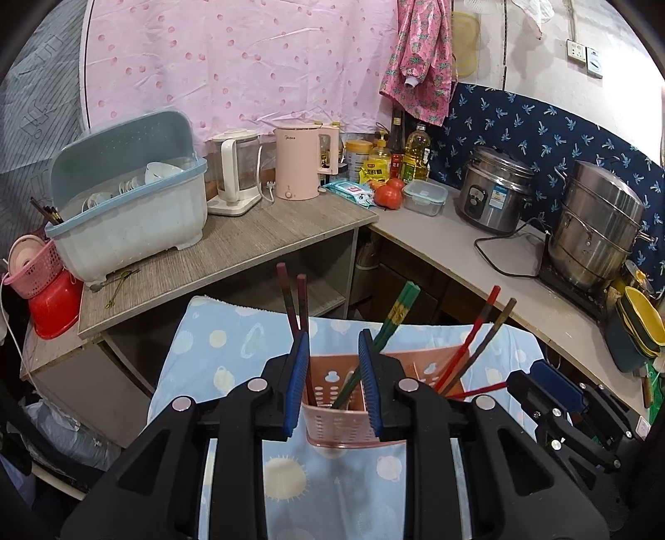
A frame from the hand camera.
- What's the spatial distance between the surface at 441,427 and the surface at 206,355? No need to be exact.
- Roughly 41 cm.
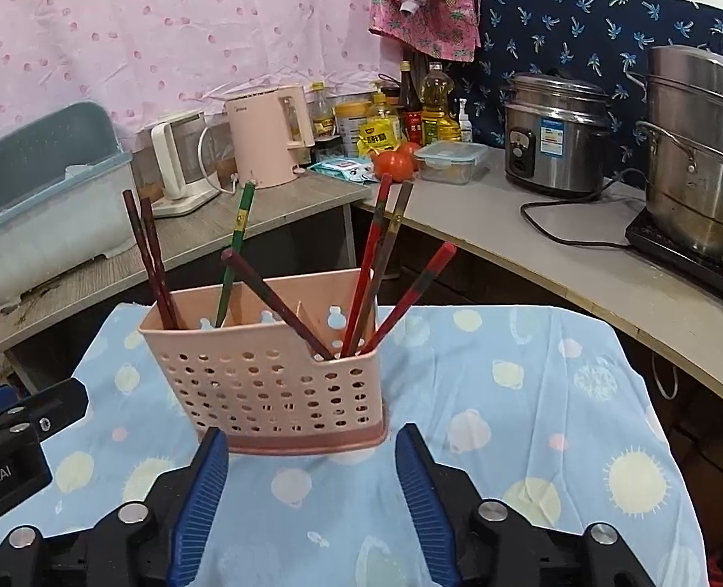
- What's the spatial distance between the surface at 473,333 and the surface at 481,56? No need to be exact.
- Roughly 103 cm.
